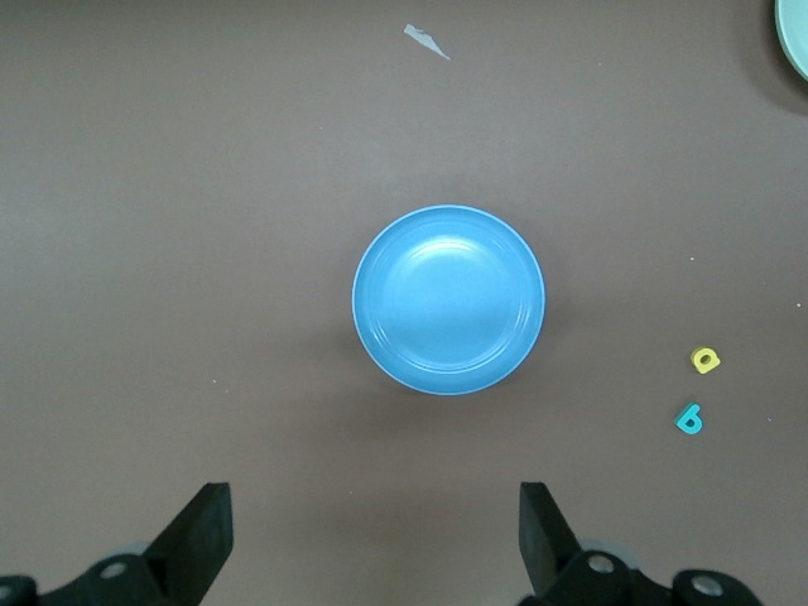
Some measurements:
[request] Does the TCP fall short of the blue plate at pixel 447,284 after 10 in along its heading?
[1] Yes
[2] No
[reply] [1] Yes
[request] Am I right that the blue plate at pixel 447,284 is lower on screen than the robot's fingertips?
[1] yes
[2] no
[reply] [2] no
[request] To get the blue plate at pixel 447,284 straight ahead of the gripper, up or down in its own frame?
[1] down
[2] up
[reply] [2] up
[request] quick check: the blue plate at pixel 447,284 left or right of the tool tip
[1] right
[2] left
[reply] [1] right
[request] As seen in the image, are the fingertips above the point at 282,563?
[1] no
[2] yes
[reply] [2] yes
